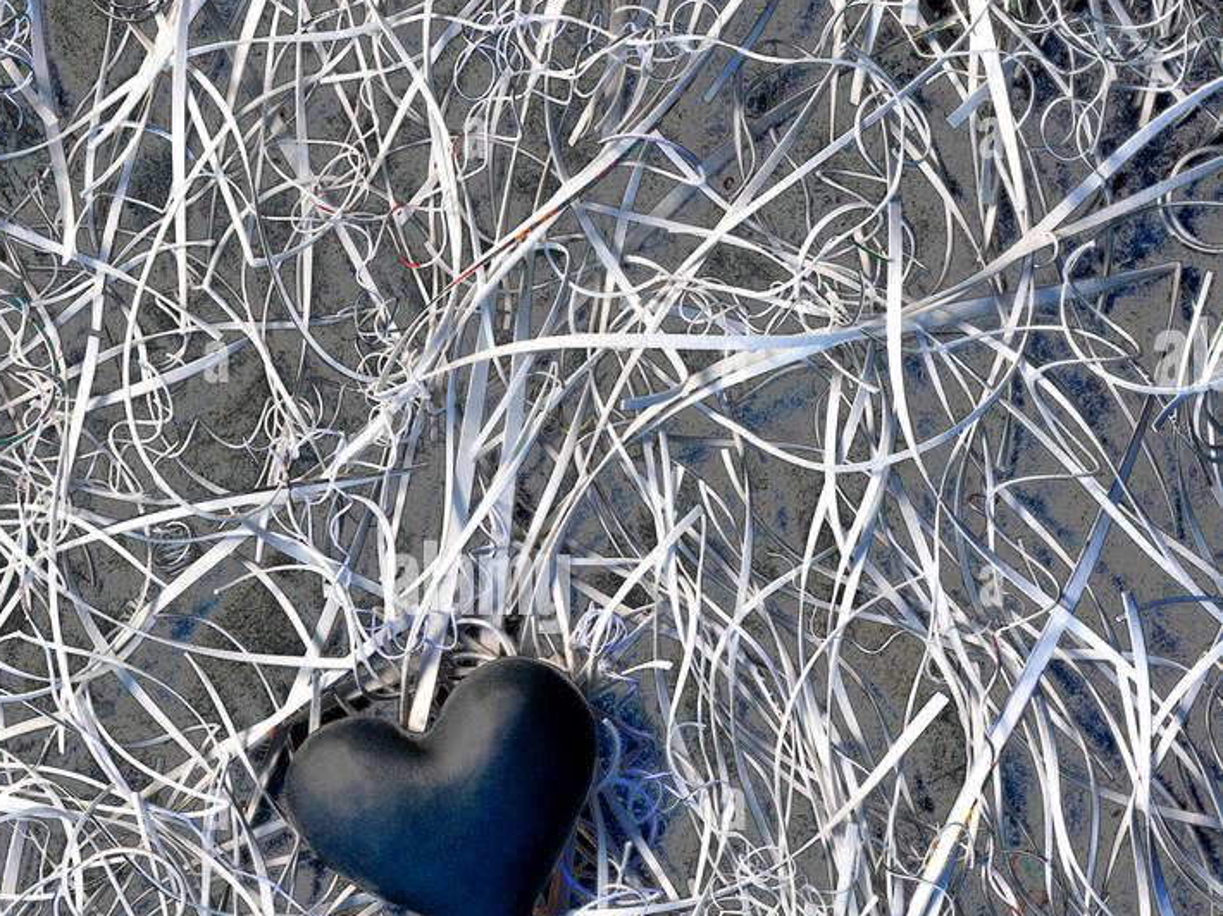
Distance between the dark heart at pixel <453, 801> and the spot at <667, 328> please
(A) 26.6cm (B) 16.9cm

(B)

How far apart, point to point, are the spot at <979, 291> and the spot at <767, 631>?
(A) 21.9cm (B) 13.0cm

(B)

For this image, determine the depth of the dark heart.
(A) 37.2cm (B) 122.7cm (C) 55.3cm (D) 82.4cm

(C)

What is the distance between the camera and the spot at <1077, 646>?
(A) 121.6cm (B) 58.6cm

(B)

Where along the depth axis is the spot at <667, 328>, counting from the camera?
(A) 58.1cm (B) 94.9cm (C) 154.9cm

(A)

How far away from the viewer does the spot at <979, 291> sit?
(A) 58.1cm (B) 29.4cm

(A)

